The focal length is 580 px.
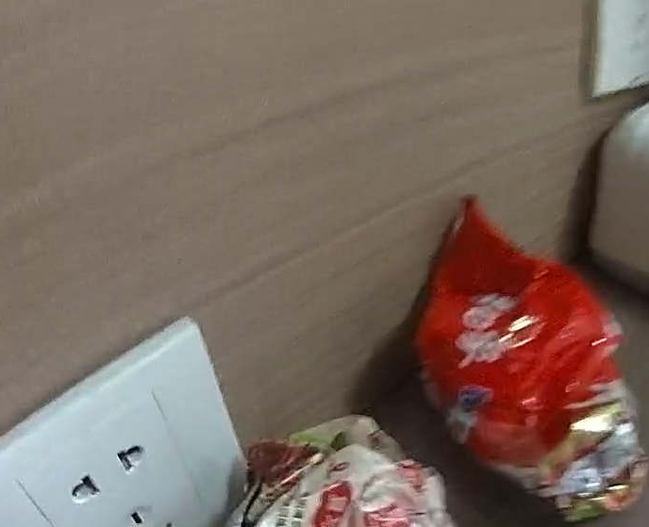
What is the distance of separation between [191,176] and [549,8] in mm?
166

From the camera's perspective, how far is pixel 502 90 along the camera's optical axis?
21.6cm

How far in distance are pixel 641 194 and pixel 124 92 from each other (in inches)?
9.37

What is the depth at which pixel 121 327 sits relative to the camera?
0.488 feet

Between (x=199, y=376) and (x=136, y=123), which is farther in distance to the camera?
(x=199, y=376)

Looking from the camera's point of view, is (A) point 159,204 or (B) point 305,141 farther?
(B) point 305,141

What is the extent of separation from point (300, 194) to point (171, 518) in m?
0.110

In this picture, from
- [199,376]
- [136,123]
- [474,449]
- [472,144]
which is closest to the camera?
[136,123]

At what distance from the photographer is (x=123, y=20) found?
122 millimetres

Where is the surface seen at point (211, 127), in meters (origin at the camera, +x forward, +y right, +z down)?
(0.147, -0.029, -0.036)

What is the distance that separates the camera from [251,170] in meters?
0.160

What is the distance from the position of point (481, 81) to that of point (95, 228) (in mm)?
145

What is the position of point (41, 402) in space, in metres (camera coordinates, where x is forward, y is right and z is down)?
(0.138, -0.076, 0.033)

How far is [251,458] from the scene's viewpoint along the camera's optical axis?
180 millimetres

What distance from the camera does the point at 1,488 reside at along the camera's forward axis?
12.8 centimetres

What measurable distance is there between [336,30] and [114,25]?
0.211ft

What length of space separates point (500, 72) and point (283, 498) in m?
0.172

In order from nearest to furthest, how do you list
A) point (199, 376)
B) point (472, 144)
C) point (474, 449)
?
1. point (199, 376)
2. point (474, 449)
3. point (472, 144)

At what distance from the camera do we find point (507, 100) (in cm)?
22.1

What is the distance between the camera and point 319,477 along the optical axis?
146 mm

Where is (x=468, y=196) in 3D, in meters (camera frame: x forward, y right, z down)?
(0.225, 0.056, -0.028)

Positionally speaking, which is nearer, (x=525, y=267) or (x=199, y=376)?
(x=199, y=376)

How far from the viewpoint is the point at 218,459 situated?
0.177m
